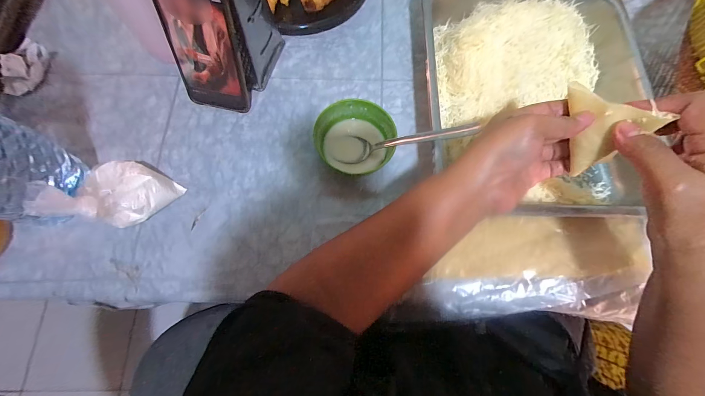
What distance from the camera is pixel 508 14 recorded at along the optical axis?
37.1cm

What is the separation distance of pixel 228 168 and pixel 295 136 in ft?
0.301

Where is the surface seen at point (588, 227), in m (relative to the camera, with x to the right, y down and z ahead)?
(0.266, 0.033, 0.337)

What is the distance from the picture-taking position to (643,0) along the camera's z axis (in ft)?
1.541

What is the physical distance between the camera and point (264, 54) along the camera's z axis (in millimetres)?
382

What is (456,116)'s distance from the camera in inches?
14.76

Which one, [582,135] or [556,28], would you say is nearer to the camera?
[582,135]

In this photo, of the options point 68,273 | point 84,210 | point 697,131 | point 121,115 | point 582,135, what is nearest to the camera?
point 697,131

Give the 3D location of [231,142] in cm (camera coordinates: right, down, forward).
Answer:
(-15.3, -6.9, 37.5)

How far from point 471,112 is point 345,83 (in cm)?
17.0

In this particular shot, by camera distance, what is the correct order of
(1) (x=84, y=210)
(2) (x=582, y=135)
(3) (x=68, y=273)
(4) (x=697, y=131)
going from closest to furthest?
1. (4) (x=697, y=131)
2. (2) (x=582, y=135)
3. (1) (x=84, y=210)
4. (3) (x=68, y=273)

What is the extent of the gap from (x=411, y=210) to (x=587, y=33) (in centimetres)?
39.2

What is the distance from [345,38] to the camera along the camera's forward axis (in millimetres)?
429

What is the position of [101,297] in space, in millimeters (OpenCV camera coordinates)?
(-264, 105, 314)

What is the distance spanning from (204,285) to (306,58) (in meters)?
0.318

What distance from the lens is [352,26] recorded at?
0.438 m

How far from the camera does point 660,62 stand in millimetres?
426

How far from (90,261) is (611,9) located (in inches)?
27.05

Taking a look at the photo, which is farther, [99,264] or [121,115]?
[121,115]

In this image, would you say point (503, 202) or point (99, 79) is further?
point (99, 79)

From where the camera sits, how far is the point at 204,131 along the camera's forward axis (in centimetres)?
38.0

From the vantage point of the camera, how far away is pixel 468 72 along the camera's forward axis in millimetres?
367

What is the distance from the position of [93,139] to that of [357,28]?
0.376m
